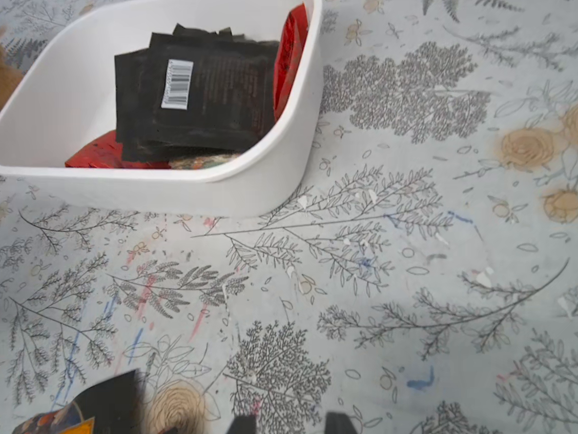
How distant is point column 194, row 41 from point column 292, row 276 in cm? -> 16.3 cm
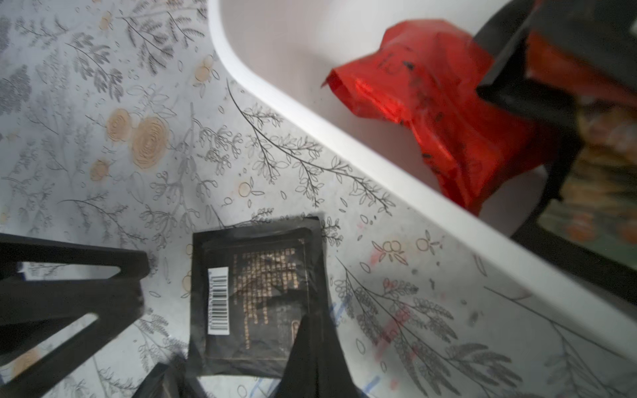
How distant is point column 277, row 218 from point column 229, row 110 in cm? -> 8.1 cm
